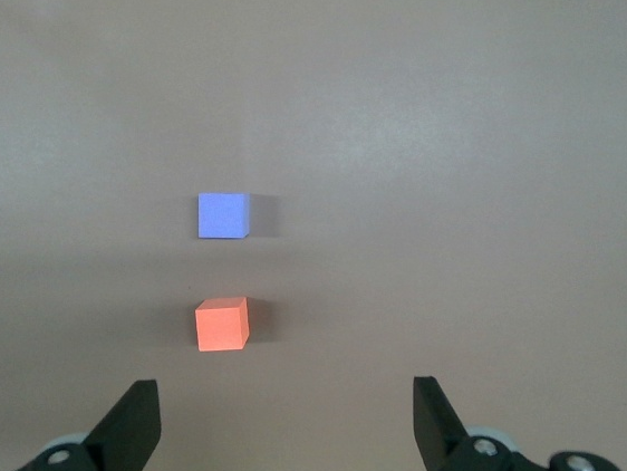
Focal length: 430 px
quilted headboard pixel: Not in view
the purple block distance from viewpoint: 58.7 cm
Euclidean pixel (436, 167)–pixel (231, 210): 30.3 cm
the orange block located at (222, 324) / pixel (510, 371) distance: 44.6 cm
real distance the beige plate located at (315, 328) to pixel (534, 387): Not found
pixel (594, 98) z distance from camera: 61.6 cm
